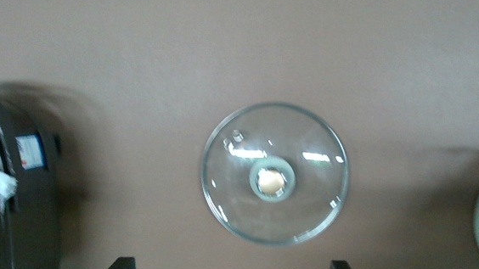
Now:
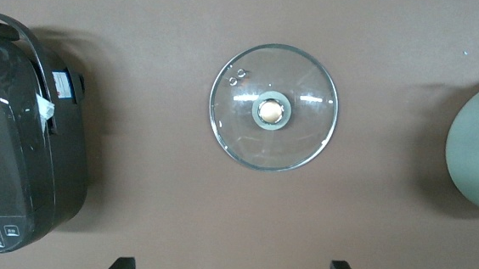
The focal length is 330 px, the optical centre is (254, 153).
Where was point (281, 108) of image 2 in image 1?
[283, 177]
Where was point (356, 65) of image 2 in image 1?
[368, 126]
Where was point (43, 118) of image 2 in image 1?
[2, 197]
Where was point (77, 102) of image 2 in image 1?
[50, 168]
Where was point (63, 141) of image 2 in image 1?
[28, 217]
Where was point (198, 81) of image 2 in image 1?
[188, 142]
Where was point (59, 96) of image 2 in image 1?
[26, 166]
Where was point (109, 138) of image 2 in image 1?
[87, 204]
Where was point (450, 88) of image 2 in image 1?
[477, 152]
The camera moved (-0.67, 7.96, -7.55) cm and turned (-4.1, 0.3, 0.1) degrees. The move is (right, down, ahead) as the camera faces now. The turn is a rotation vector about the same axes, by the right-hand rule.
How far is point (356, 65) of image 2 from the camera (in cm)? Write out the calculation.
Same point in image 1: (368, 126)
Lens distortion: small
Corrected for the turn = (368, 126) rotated by (4.1, -0.3, -0.1) degrees = (367, 102)
Shift in y = 102 - 65 = 37 px
Pixels from centre = 102 - 153 = -51 px
Depth = (focal length * move down - pixels from centre * move ahead) / shift = (330 * 7.96 - (-51) * (-7.55)) / 37 = (2626.8 - 385.05) / 37 = 2241.75 / 37 = 60.6 cm
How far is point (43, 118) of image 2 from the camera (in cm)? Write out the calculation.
Same point in image 1: (2, 197)
Lens distortion: small
Corrected for the turn = (2, 197) rotated by (4.1, -0.3, -0.1) degrees = (1, 174)
Shift in y = 174 - 118 = 56 px
Pixels from centre = 174 - 153 = 21 px
Depth = (focal length * move down - pixels from centre * move ahead) / shift = (330 * 7.96 - 21 * (-7.55)) / 56 = (2626.8 - (-158.55)) / 56 = 2785.35 / 56 = 49.7 cm
